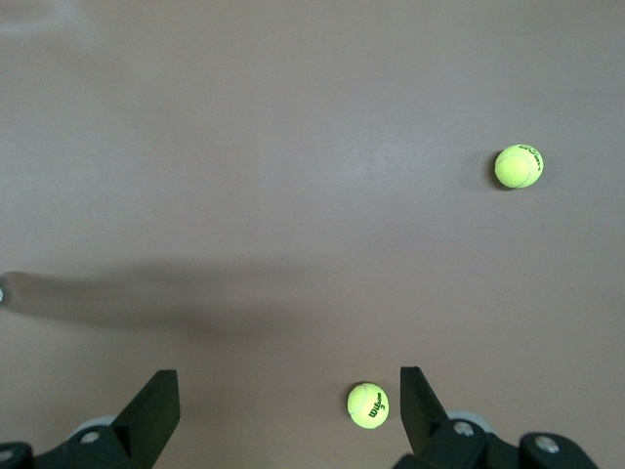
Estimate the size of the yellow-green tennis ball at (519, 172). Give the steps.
Real size ~ 6.4 cm
Opposite edges: (519, 145), (519, 188)
Size in the image = 188 - 145 = 43 px
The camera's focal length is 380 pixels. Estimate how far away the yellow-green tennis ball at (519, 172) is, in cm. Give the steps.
Depth = focal length * real size / size in the image = 380 * 6.4 / 43 = 56.6 cm
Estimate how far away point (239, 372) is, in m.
0.66
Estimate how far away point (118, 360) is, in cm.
66.7
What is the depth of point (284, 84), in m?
0.61
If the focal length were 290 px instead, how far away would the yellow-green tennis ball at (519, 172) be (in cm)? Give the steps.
Depth = focal length * real size / size in the image = 290 * 6.4 / 43 = 43.2 cm
